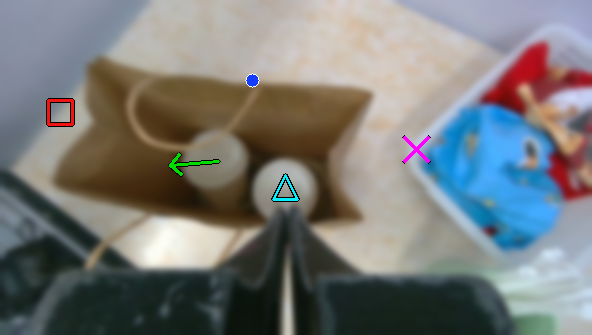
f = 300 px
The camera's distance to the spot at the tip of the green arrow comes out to 15.8 in.
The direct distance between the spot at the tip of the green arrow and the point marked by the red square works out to 15.4 in.
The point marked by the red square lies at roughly 23.9 in from the camera.
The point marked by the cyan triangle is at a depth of 16.1 in.
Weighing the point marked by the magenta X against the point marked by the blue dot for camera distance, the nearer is the point marked by the magenta X.
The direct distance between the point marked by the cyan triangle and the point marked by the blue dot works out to 11.1 in.
